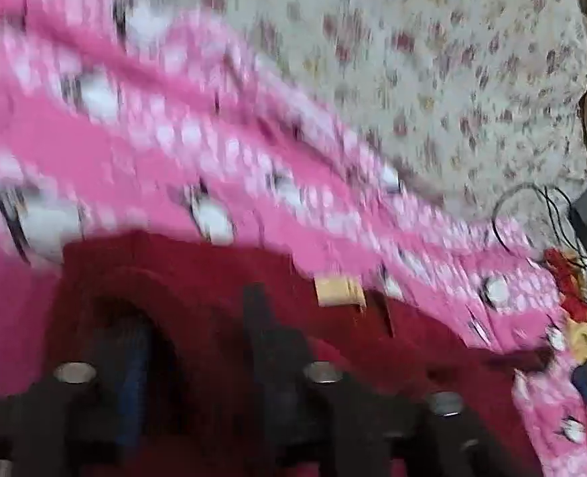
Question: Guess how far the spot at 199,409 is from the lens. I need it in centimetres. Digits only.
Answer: 10.2

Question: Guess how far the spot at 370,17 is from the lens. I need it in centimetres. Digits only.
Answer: 42.3

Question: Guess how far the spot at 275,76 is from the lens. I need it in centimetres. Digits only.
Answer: 36.1

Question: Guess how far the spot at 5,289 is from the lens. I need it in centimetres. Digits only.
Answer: 14.3

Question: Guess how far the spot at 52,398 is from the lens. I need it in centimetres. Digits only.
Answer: 6.5

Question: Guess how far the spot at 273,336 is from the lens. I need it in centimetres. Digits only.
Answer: 10.0

